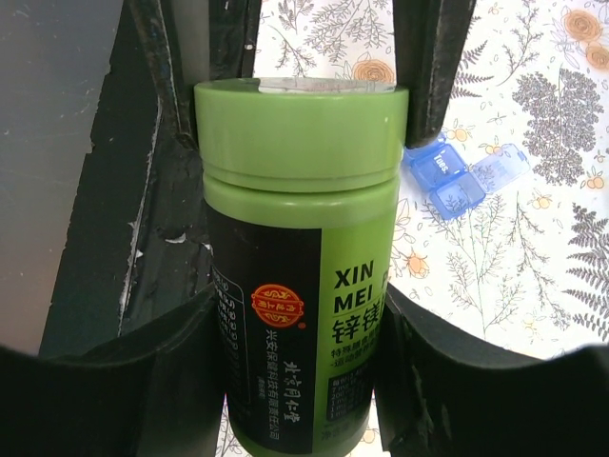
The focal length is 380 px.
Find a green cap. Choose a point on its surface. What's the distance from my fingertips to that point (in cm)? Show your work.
Where the fingertips would meet: at (301, 280), depth ~ 14.9 cm
Green cap: at (276, 133), depth ~ 7.0 cm
Forward = object depth - fingertip depth = 7.0 - 14.9 = -7.9 cm
Right of the fingertips ~ -0.4 cm
Down from the fingertips ~ -3.8 cm
Total distance = sqrt(forward**2 + right**2 + down**2) = sqrt((-7.9)**2 + (-0.4)**2 + (-3.8)**2) = 8.8 cm
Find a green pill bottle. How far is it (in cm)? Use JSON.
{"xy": [301, 152], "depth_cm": 7.1}
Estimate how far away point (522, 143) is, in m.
0.344
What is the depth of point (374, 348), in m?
0.108
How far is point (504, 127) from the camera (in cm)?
34.8
